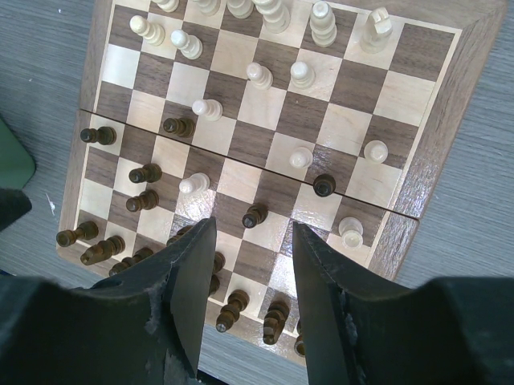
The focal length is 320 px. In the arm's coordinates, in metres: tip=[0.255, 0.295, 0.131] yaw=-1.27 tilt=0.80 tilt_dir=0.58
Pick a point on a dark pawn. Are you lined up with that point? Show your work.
Dark pawn: at (256, 215)
Going straight down, the gripper lands at: (287, 204)
Error right in the picture ≈ -0.018 m
Error up in the picture ≈ -0.006 m
Picture right, in the arm's axes = (cos(yaw), sin(yaw)) = (cos(-1.27), sin(-1.27)) = (0.296, -0.955)
Picture up, in the arm's axes = (-sin(yaw), cos(yaw)) = (0.955, 0.296)
Move = error right × picture right + error up × picture up = -0.018 × (0.296, -0.955) + (-0.006) × (0.955, 0.296) = (-0.011, 0.015) m
New position = tip + move = (0.255, 0.295) + (-0.011, 0.015) = (0.244, 0.310) m
Distance to move = √((-0.011)² + 0.015²) = 0.019 m
Lined up (within 0.02 m)? 0.019 < 0.02, so yes
